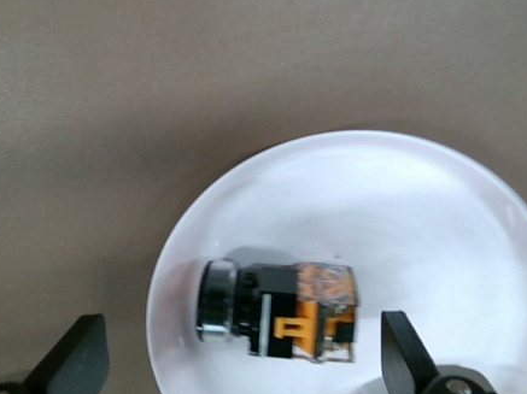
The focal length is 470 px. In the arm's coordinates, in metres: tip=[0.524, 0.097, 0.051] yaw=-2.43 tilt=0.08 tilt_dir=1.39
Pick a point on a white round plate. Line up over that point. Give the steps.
White round plate: at (444, 246)
Going straight down, the gripper lands at: (255, 268)
Gap right in the picture ≈ 0.087 m
Gap up in the picture ≈ 0.006 m
Picture right, in the arm's axes = (cos(yaw), sin(yaw)) = (cos(-2.43), sin(-2.43)) = (-0.757, -0.653)
Picture up, in the arm's axes = (-sin(yaw), cos(yaw)) = (0.653, -0.757)
Move = gap right × picture right + gap up × picture up = 0.087 × (-0.757, -0.653) + 0.006 × (0.653, -0.757) = (-0.062, -0.061) m
Target = tip + move = (0.524, 0.097) + (-0.062, -0.061) = (0.462, 0.036) m
Length of the move = √((-0.062)² + (-0.061)²) = 0.087 m
Already lined up (within 0.02 m)? 0.087 ≥ 0.02, so no
